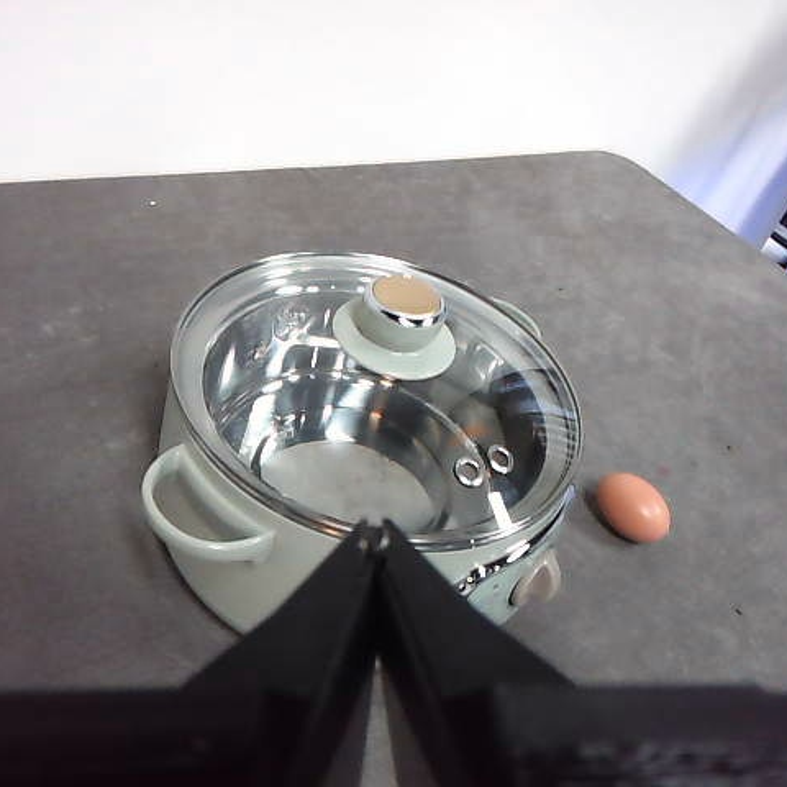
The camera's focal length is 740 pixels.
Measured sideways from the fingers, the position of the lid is 0.005 m to the left.
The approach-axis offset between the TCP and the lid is 0.388 m.
